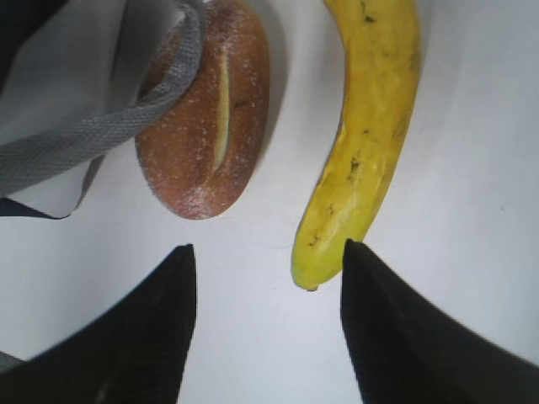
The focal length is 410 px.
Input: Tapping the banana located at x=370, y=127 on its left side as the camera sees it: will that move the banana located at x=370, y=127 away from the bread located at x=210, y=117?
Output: yes
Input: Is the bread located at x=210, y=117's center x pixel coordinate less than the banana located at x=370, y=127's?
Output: yes
